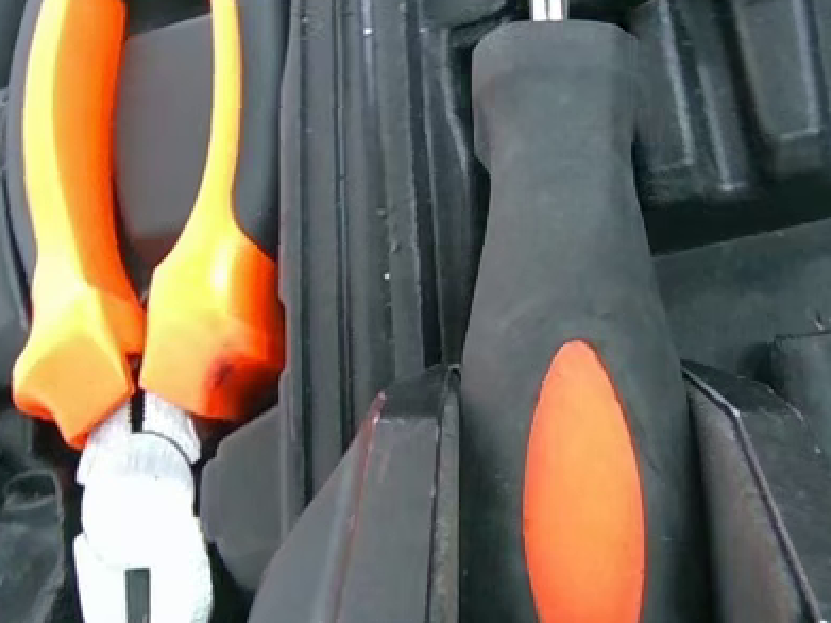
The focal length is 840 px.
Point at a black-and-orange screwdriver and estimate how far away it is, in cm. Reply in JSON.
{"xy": [577, 451], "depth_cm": 7.7}
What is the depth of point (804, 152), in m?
0.110
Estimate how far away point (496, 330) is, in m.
0.085
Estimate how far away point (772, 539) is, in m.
0.065
